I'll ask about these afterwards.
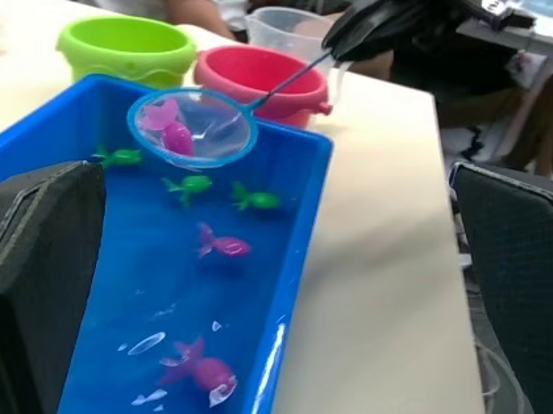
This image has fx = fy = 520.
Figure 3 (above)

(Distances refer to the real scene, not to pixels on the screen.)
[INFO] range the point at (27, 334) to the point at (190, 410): 20.4 centimetres
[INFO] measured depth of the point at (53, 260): 6.8 centimetres
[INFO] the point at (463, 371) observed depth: 33.7 centimetres
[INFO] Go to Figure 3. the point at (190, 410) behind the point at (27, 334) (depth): 18.6 centimetres
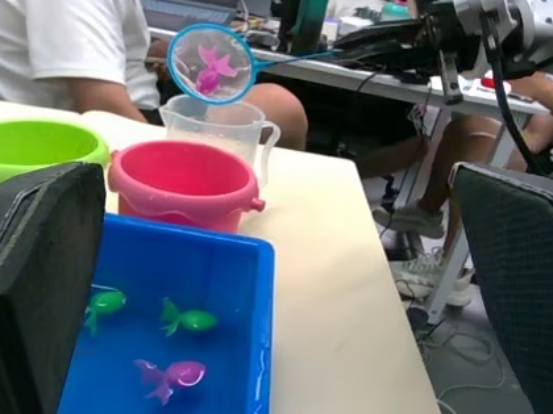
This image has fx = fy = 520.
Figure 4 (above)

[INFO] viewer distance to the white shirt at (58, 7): 85.7 centimetres
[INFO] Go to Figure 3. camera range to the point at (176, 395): 25.0 centimetres
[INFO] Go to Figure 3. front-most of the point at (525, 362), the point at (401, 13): The point at (525, 362)
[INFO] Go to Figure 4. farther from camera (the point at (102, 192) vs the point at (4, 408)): The point at (102, 192)
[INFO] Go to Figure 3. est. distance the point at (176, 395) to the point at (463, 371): 18.9 centimetres
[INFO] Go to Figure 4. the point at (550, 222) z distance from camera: 7.3 centimetres
